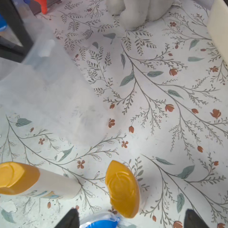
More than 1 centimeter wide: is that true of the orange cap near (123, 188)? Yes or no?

Yes.

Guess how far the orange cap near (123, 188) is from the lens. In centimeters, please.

The camera is 11.9 centimeters from the orange cap near (123, 188).

